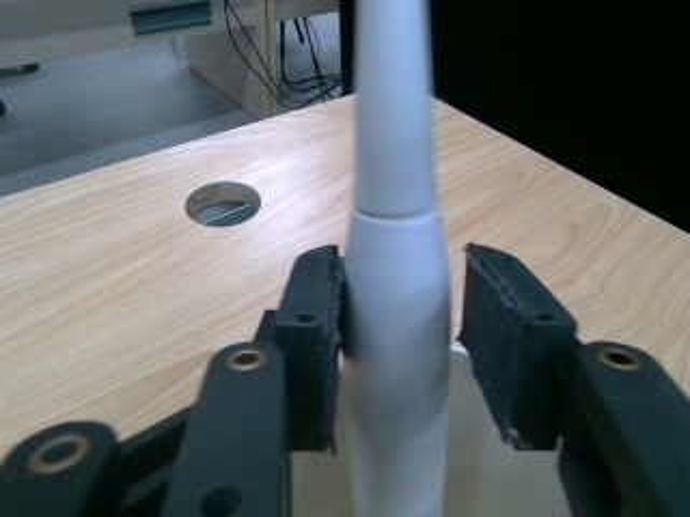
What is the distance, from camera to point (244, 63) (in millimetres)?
1524

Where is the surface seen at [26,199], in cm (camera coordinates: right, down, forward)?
(-20.6, -3.8, 30.5)

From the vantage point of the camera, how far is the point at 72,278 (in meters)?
0.259

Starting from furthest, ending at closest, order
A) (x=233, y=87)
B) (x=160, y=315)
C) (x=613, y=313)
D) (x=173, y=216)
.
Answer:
(x=233, y=87), (x=173, y=216), (x=613, y=313), (x=160, y=315)

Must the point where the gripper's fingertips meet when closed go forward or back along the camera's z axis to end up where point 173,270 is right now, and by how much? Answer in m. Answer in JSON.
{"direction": "forward", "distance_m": 0.155}

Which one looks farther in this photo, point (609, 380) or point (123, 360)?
point (123, 360)

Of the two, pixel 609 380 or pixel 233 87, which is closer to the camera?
pixel 609 380

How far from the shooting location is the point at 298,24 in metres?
1.849

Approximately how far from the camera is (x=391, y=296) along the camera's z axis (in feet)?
0.299

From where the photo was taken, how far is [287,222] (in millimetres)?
304

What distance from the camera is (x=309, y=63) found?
1771 mm

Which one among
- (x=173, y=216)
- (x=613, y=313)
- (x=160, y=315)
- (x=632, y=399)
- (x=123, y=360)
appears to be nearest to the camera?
(x=632, y=399)

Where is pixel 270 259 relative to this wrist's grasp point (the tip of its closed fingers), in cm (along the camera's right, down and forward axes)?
(-5.6, -0.7, 16.6)

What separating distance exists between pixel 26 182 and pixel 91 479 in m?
1.517

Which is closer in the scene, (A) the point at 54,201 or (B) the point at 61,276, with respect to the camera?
(B) the point at 61,276

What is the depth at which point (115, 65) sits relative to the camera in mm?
1848

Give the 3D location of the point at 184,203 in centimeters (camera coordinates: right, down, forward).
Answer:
(-10.6, -3.6, 31.2)

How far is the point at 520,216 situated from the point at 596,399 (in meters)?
0.282

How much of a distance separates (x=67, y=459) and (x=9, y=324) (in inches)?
8.83

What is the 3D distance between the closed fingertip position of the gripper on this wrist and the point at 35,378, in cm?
19.0

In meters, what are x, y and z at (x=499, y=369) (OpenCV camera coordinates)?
(0.027, 0.020, 0.082)

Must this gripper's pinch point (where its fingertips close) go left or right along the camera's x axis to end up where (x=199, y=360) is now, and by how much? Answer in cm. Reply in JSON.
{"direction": "left", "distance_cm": 8.2}

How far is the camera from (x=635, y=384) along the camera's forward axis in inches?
2.47

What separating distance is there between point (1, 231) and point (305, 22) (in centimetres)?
183.9

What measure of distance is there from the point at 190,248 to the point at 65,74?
1.897m

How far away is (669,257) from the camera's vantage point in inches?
11.95

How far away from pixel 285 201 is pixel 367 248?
0.779 ft
